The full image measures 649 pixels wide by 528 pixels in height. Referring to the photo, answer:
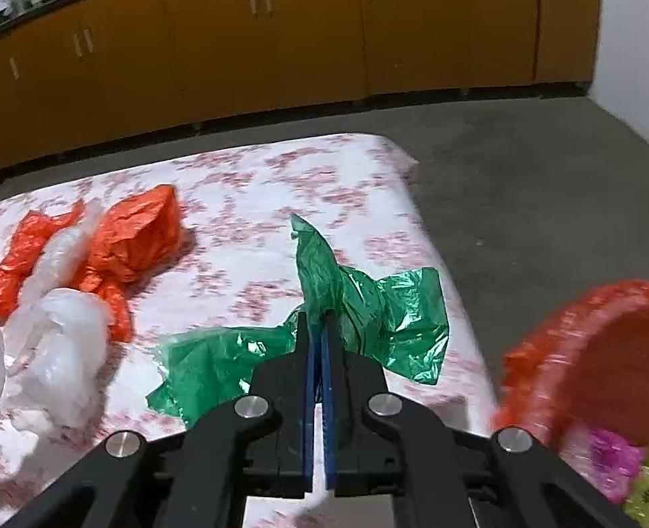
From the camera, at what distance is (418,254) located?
31.3cm

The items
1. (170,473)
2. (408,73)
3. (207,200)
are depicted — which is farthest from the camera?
(408,73)

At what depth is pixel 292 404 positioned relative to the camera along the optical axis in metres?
0.083

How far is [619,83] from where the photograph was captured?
1385 millimetres

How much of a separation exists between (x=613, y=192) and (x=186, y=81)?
5.384 ft

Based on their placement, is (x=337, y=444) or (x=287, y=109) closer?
(x=337, y=444)

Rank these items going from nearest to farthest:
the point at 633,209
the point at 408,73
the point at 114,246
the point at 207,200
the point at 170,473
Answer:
the point at 170,473, the point at 114,246, the point at 207,200, the point at 633,209, the point at 408,73

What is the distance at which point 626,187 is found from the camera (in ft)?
3.695

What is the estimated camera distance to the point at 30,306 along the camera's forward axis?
10.86 inches

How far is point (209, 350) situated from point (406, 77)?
1.668 meters

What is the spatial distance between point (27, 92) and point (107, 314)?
5.919ft

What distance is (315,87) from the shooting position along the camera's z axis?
5.122 feet

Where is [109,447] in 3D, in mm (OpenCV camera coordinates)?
(-40, 35, 65)

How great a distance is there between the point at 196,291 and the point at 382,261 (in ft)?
0.470

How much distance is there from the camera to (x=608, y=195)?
1.105m

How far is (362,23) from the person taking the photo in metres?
1.385

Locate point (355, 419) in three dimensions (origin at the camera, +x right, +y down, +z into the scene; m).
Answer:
(0.006, 0.032, 0.081)

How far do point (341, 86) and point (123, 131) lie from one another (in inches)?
38.26

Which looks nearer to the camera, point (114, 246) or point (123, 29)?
point (114, 246)

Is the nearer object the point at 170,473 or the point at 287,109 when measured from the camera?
the point at 170,473

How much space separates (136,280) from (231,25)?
138.6 cm

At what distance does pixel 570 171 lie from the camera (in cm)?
121.9

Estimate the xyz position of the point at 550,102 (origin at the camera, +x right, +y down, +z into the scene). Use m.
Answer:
(1.070, -0.728, 1.626)
